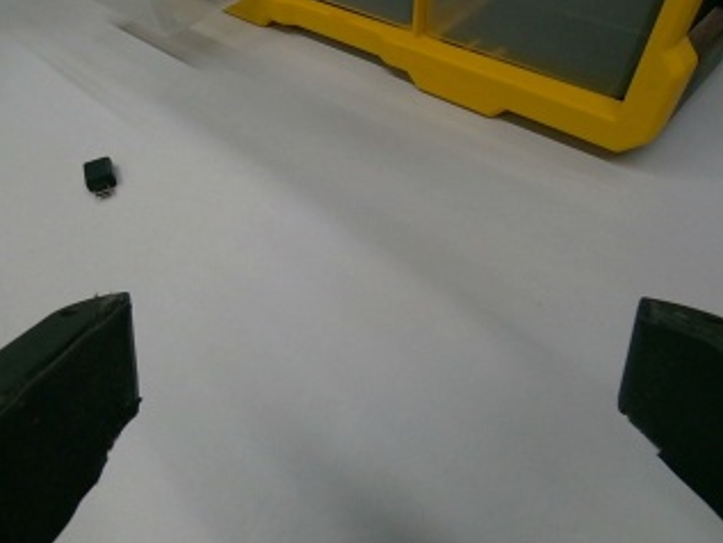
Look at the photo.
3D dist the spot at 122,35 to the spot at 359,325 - 31.8 centimeters
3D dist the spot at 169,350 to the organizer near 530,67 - 21.9 centimeters
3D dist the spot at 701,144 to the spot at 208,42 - 30.9 centimeters
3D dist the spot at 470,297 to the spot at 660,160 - 12.9 centimeters
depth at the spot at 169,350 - 18.8 centimeters
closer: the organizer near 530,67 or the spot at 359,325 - the spot at 359,325
